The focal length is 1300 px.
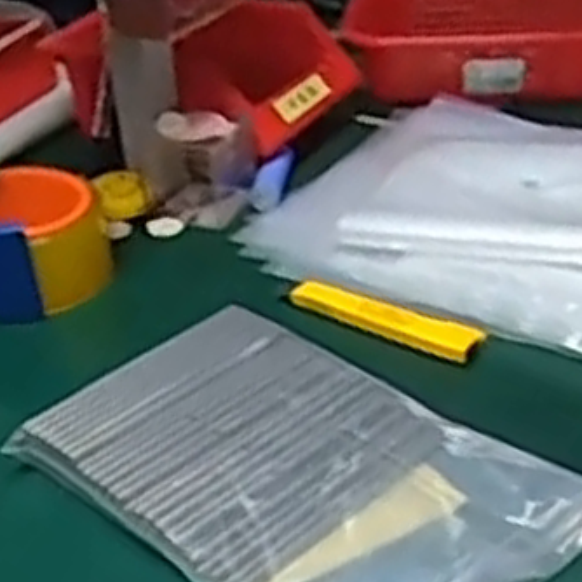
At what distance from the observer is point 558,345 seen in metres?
0.661

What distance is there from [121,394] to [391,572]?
17.3cm

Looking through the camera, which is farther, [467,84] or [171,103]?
[467,84]

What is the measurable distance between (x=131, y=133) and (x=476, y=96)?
0.249 meters

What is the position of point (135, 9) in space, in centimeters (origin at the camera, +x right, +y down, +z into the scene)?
(-9.0, -16.2, 76.0)

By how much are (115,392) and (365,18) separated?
1.347 feet

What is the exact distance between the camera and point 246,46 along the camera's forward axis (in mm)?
844

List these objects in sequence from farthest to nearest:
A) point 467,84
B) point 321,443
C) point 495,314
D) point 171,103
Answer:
point 467,84 > point 171,103 > point 495,314 > point 321,443

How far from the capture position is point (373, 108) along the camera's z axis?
92.4 cm

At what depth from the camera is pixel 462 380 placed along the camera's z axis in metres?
0.670

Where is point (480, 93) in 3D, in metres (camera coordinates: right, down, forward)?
(0.132, -0.138, 0.930)

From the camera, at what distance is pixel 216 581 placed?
1.748 ft

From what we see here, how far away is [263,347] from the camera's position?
0.645 metres

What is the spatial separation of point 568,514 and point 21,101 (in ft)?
1.829

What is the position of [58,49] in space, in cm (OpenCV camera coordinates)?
(-16.5, -17.1, 93.0)

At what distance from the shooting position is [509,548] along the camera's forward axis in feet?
1.748

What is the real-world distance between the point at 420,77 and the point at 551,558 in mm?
482

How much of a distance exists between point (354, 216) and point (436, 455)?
21.6 centimetres

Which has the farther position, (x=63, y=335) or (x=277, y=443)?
(x=63, y=335)

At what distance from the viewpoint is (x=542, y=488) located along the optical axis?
563 millimetres

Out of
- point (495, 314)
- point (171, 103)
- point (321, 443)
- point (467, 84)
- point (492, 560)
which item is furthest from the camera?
point (467, 84)

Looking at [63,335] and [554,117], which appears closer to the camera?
[63,335]

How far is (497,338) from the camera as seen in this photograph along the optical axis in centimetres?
66.5
